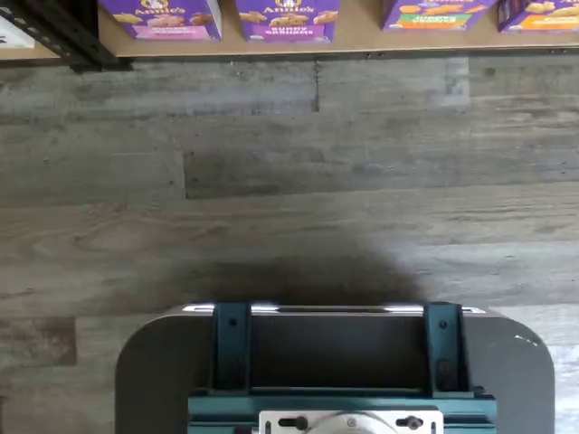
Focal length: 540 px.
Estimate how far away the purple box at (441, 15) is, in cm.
79.1
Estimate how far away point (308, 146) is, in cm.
95.6
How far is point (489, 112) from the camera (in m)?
0.958
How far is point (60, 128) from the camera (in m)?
0.958
